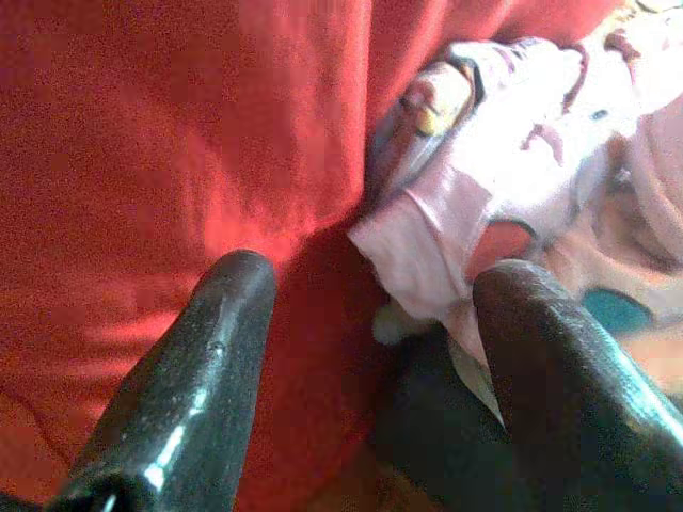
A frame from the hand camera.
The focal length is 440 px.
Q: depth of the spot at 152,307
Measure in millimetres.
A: 210 millimetres
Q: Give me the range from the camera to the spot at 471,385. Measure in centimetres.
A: 43.0 centimetres
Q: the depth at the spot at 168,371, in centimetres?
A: 6.0 centimetres
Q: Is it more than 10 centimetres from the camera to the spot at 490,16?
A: Yes
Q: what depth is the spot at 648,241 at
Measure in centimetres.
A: 30.2 centimetres
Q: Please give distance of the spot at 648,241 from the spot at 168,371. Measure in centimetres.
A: 34.4 centimetres
